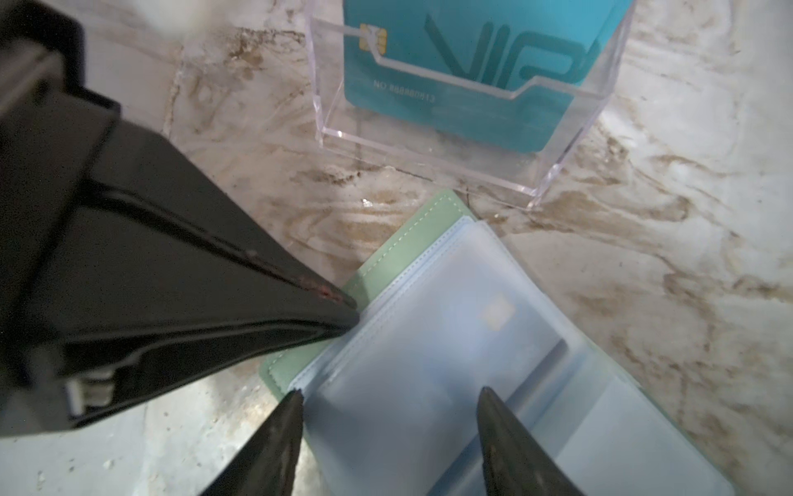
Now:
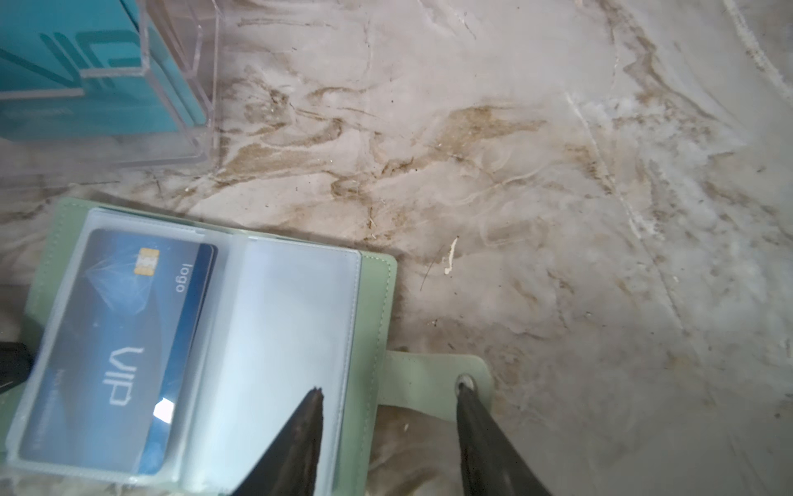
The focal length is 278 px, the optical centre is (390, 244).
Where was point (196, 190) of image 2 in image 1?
[506, 220]
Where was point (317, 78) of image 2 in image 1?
[666, 141]
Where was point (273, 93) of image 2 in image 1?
[610, 141]
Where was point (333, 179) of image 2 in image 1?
[668, 270]
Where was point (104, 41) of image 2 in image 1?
[542, 48]
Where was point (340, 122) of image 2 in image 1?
[687, 203]
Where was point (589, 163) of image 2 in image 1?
out of view
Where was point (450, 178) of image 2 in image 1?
out of view
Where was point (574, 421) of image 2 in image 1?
out of view
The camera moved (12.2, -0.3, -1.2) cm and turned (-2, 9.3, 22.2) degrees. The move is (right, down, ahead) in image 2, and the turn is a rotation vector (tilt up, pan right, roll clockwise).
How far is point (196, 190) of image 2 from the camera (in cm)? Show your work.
In image 1: (506, 220)
Lens distortion: small
Corrected for the turn = (506, 220) rotated by (2, -9.3, -22.2) degrees = (439, 180)
Parallax in x = 439 − 196 = 243 px
Pixels from centre = 439 − 390 = 49 px
Depth = (focal length × move right − pixels from centre × move ahead) / parallax = (278 × 12.2 − 49 × (-1.2)) / 243 = (3391.6 − (-58.8)) / 243 = 3450.4 / 243 = 14.2 cm
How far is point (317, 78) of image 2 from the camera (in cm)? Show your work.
In image 1: (666, 141)
Lens distortion: small, but non-square pixels can throw off triangulation
Depth by eye ≈ 15.8 cm
